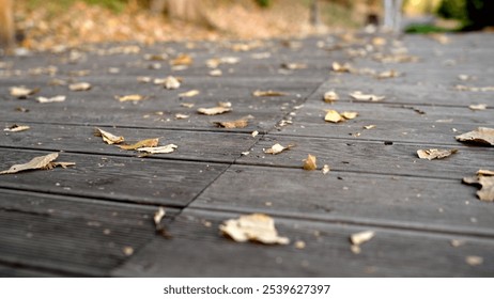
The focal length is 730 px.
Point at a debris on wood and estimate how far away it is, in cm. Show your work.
Position in the image: (252, 230)
Endpoints: (219, 225), (289, 239)
Apparent span = √((289 - 219)² + (239 - 225)²) = 71 px
Actual span ≈ 6.0 cm
Distance = focal length · actual span / apparent span = 730 · 6.0 / 71 = 61.7 cm
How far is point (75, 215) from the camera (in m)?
0.655
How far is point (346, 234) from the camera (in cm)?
61.1
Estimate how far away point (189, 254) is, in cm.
58.9
